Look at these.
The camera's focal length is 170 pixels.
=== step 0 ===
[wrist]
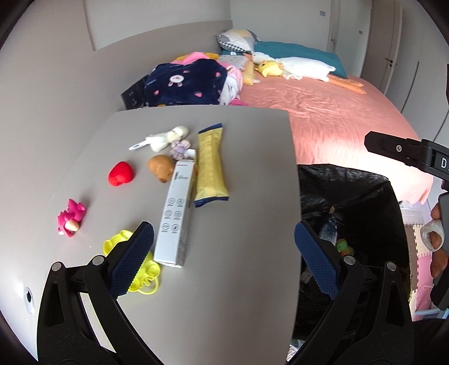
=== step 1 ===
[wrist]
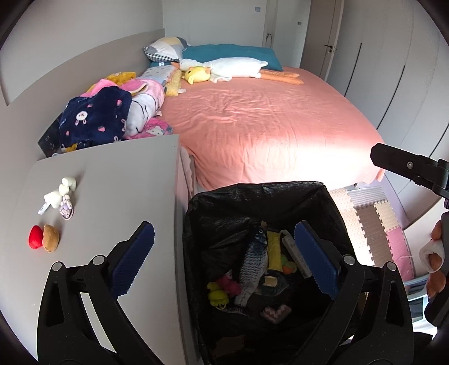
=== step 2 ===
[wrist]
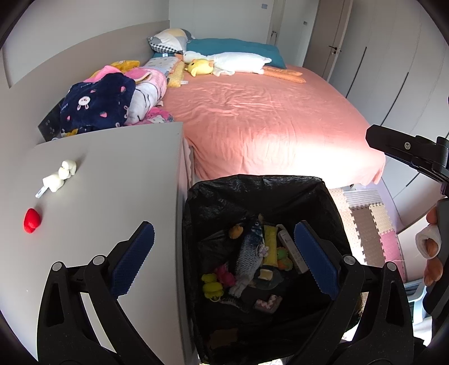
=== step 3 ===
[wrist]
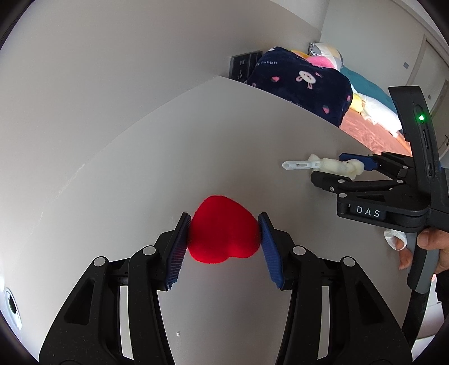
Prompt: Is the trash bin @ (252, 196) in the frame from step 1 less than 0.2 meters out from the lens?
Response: Nope

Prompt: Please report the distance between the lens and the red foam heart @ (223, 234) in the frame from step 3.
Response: It's 0.096 meters away.

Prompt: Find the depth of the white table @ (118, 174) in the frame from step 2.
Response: Approximately 0.242 meters.

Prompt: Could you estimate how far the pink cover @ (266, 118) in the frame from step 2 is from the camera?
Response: Looks like 0.874 meters.

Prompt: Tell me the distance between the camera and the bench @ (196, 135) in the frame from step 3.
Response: Roughly 0.209 meters from the viewpoint.

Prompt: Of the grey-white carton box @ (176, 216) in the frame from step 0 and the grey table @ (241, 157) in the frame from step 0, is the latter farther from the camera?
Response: Yep

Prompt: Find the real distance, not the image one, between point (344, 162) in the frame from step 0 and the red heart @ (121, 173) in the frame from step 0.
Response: ~0.946 meters

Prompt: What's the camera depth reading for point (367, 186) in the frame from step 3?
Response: It's about 0.111 meters away.

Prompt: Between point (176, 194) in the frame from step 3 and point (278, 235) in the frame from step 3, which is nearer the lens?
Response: Point (278, 235) in the frame from step 3 is in front.

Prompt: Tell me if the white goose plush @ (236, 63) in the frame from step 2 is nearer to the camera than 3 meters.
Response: Yep

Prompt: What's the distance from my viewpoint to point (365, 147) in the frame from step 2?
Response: Depth: 0.894 meters.

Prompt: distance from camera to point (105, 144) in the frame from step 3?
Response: The depth is 0.188 meters.

